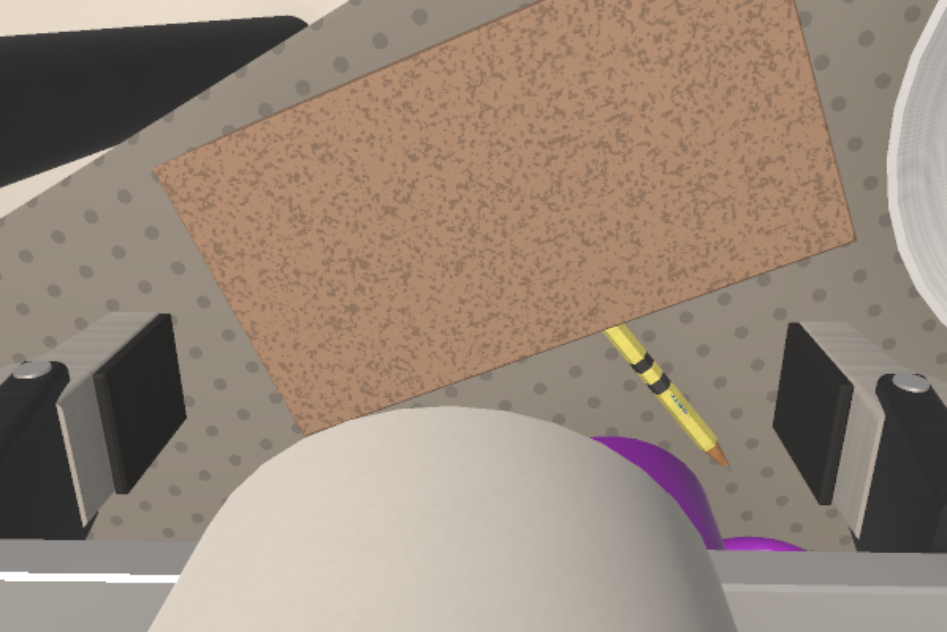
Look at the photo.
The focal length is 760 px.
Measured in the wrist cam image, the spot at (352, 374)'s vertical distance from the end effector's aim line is 3.5cm down.
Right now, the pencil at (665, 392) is 15.7cm from the gripper tips.
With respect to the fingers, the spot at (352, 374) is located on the left.
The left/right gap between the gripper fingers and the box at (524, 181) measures 0.9cm to the right.
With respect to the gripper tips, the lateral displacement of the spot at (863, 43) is 11.8cm to the right.
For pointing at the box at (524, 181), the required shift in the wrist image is up.
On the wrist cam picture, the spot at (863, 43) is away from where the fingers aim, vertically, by 4.8cm up.
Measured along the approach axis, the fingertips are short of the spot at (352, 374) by 6.5cm.
